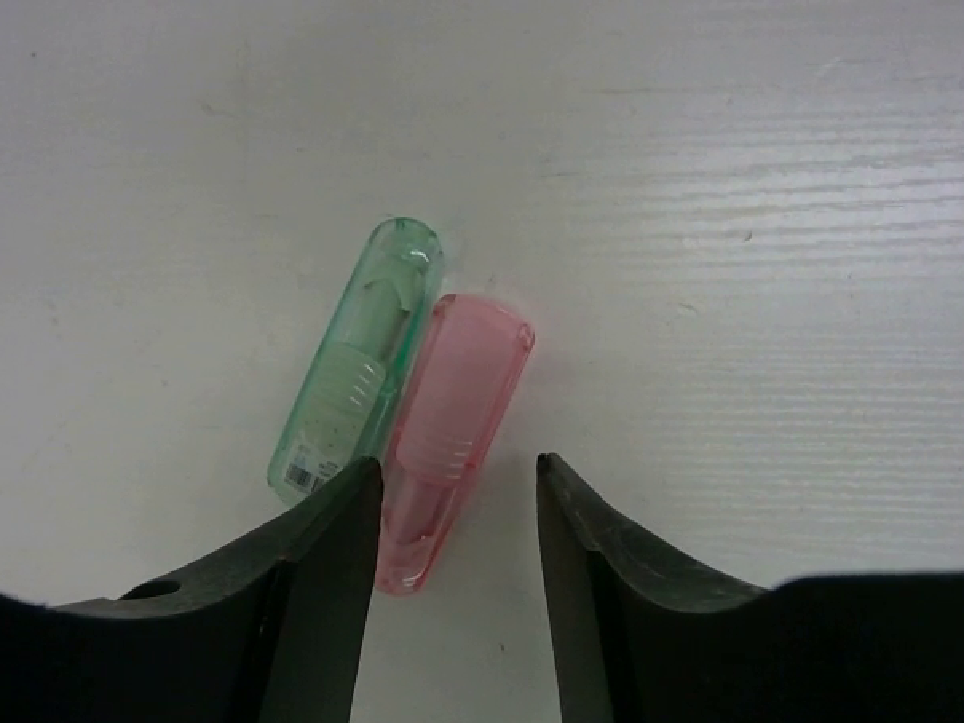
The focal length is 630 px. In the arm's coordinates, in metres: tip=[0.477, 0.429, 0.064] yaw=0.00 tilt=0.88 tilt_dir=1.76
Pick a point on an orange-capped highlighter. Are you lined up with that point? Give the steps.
Orange-capped highlighter: at (474, 350)
Where the gripper would land, going straight down: (481, 456)
Gap right in the image ≈ -0.001 m
Gap up in the image ≈ 0.029 m
Image right, in the arm's axes = (cos(yaw), sin(yaw)) = (cos(0.00), sin(0.00)) = (1.000, 0.000)
Image up, in the arm's axes = (-sin(yaw), cos(yaw)) = (0.000, 1.000)
Move = gap right × image right + gap up × image up = -0.001 × (1.000, 0.000) + 0.029 × (0.000, 1.000) = (-0.001, 0.029) m
Goal = tip + move = (0.477, 0.429) + (-0.001, 0.029) = (0.476, 0.458) m
Length of the move = √((-0.001)² + 0.029²) = 0.029 m
Lined up (within 0.02 m)? 0.029 ≥ 0.02, so no
